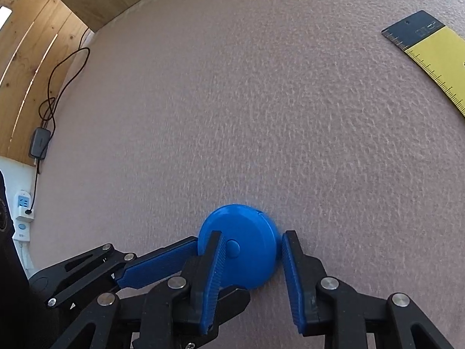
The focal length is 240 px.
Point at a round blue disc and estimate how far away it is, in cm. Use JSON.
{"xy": [252, 238], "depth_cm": 12.0}
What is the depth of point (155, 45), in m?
0.239
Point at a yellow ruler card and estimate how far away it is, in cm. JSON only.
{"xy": [434, 57], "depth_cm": 10.3}
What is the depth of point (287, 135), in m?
0.140
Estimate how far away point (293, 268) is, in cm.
8.9
